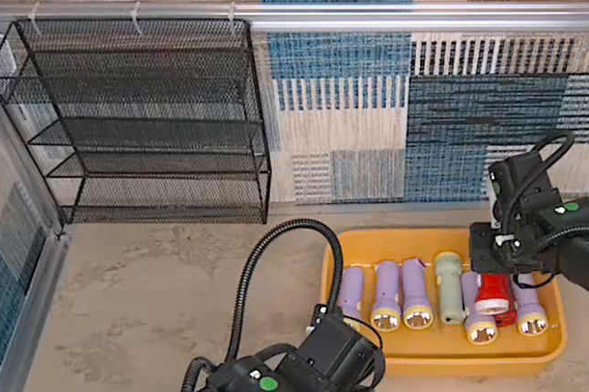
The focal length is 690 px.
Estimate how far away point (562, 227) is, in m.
0.699
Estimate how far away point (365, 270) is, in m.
1.114
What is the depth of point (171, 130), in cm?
113.1
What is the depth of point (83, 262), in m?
1.178
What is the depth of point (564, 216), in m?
0.714
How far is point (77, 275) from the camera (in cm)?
113.9
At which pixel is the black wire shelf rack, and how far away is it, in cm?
(130, 119), 111.6 cm
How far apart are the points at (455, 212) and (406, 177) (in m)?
0.109
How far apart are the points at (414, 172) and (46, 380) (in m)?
0.685
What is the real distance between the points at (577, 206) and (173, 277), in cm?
68.2
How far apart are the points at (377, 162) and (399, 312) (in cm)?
30.1
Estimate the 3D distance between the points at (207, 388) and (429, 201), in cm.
77.4
